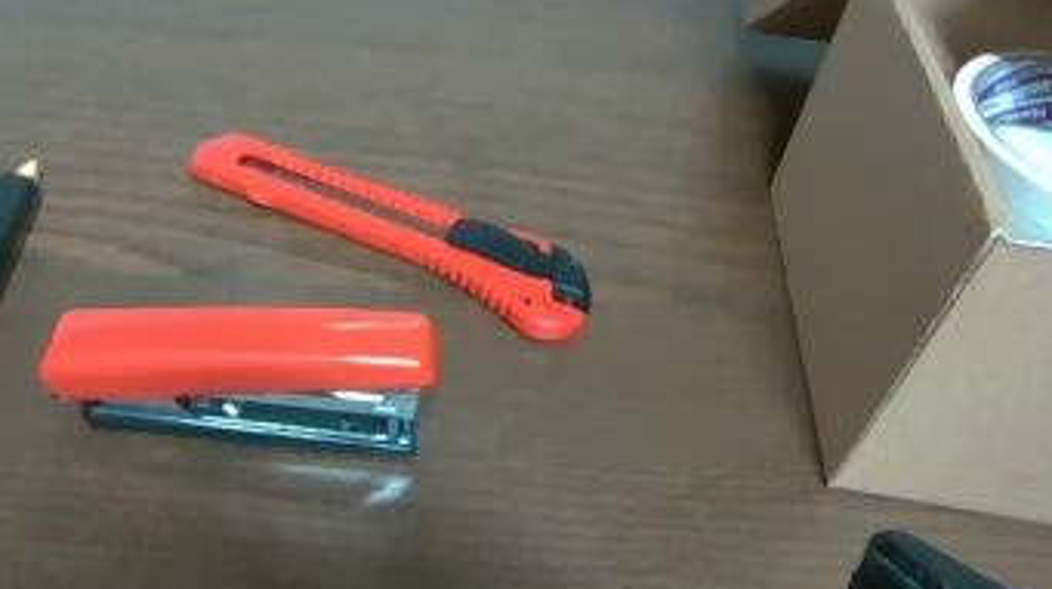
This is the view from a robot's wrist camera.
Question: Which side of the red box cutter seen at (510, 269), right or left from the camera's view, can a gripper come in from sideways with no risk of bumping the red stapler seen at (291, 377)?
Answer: Right.

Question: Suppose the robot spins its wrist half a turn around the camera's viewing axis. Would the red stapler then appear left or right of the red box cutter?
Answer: Right.

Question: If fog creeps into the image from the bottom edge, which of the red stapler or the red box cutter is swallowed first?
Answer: The red stapler.

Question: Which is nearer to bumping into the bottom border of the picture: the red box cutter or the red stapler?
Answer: The red stapler.

